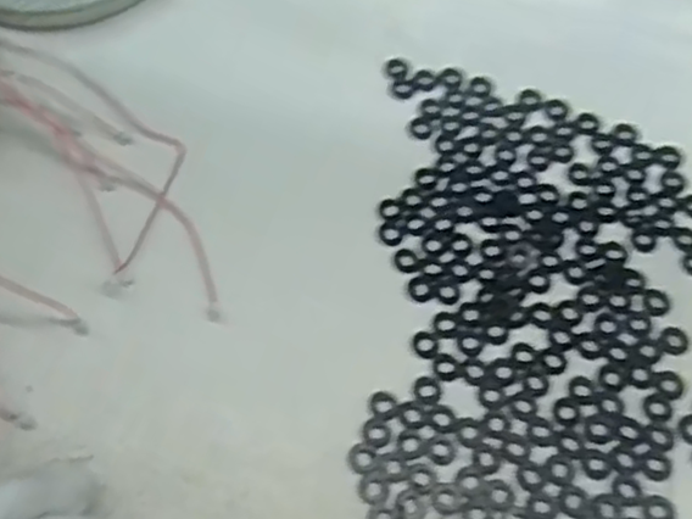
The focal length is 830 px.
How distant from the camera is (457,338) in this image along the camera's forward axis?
314 millimetres

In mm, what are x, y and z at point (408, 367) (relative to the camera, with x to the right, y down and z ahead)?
(22, 39, 307)

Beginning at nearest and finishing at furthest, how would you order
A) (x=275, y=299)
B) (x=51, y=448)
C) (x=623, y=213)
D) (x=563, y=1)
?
(x=51, y=448)
(x=275, y=299)
(x=623, y=213)
(x=563, y=1)

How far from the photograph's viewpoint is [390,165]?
0.343m

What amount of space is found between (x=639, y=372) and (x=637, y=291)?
32 mm

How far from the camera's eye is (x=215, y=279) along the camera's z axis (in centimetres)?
31.2

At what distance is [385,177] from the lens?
34.0 cm

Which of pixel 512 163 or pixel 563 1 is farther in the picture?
pixel 563 1

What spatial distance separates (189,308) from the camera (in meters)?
0.306

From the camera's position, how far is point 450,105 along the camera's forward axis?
359mm

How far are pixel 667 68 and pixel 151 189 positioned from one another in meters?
0.223

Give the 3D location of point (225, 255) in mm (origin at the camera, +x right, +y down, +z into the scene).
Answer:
(-46, -2, 316)

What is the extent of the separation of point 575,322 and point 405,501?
94 millimetres

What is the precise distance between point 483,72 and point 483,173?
0.050m

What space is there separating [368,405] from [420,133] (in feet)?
0.388

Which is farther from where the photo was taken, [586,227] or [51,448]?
[586,227]

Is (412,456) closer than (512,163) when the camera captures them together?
Yes

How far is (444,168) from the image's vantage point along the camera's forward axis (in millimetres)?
345

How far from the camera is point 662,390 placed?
314mm

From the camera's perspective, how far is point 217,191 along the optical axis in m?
0.328

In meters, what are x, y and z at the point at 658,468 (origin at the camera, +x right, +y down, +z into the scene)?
(0.104, 0.071, 0.302)

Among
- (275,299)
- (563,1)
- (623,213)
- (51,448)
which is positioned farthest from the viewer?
(563,1)

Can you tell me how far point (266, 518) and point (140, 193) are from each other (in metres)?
0.134
